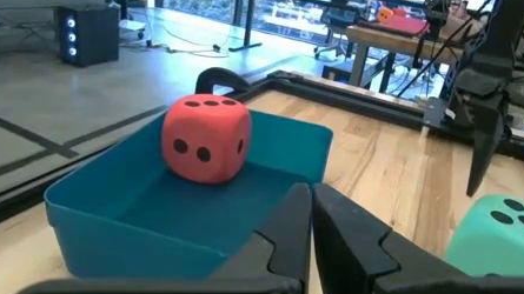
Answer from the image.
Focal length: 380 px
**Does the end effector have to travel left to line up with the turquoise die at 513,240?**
No

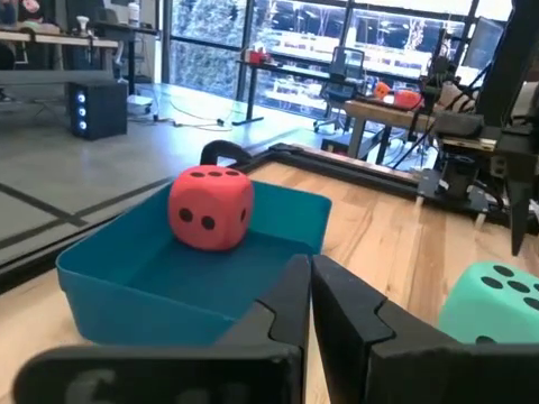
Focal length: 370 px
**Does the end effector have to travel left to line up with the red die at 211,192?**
Yes

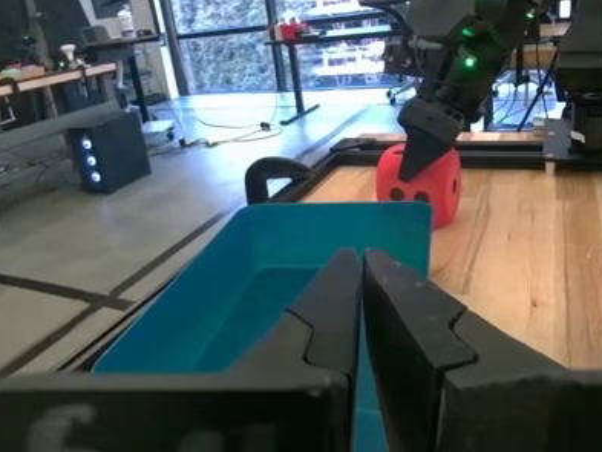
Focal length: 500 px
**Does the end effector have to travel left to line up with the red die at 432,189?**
No

